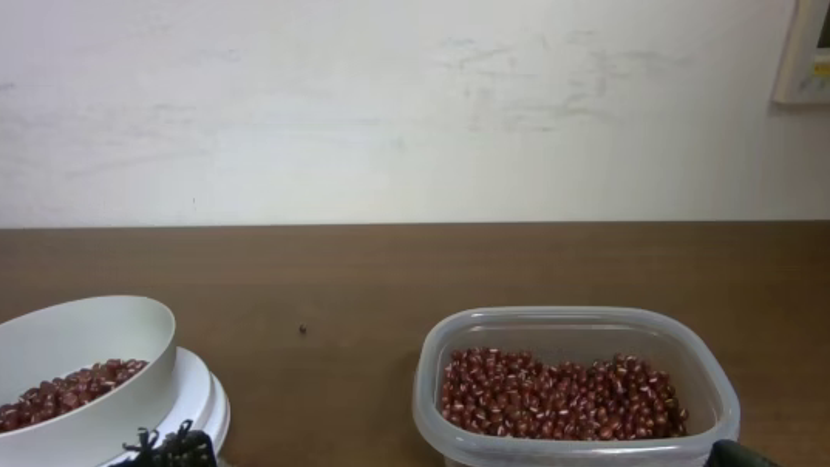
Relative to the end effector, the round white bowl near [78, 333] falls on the left.
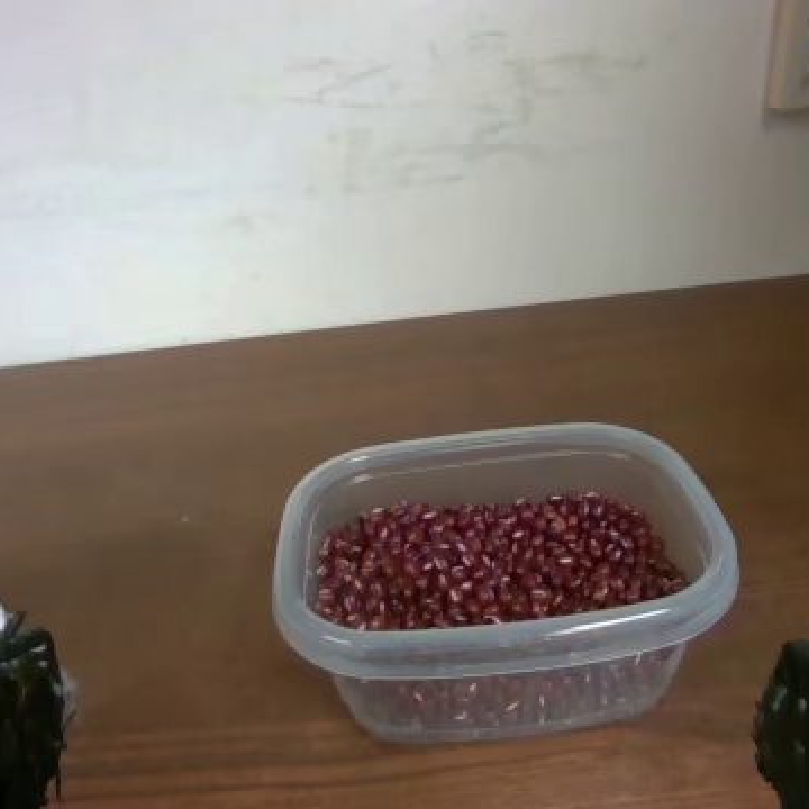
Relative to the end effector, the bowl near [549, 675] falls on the right.
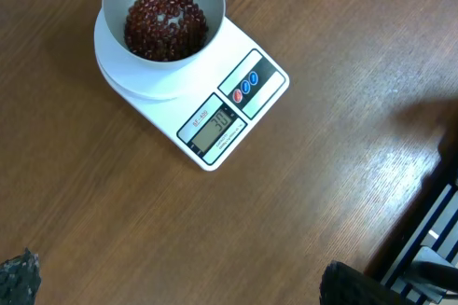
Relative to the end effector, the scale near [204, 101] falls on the right.
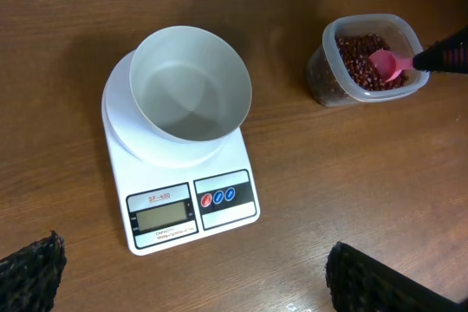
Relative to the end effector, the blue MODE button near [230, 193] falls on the right.
